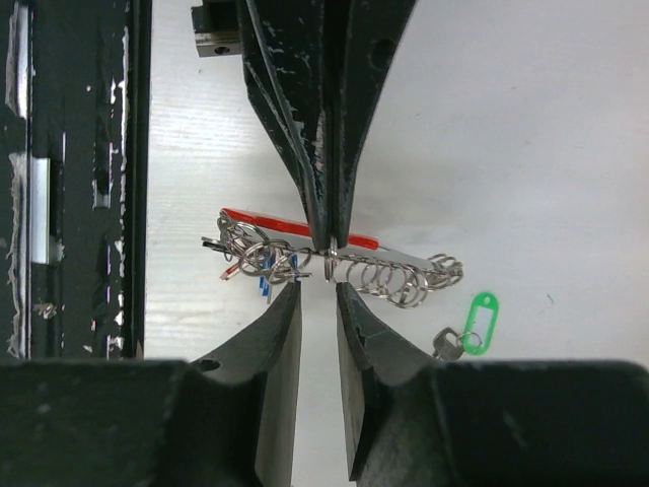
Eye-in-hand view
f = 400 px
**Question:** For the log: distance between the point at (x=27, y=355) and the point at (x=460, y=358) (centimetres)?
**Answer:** 30.2

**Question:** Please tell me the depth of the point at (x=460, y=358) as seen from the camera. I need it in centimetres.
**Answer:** 30.0

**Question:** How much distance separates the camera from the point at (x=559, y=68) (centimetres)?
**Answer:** 30.5

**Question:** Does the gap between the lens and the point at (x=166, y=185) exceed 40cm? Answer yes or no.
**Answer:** No

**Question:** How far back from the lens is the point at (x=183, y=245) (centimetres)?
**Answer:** 27.3

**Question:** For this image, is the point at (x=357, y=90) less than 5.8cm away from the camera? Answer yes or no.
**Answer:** No

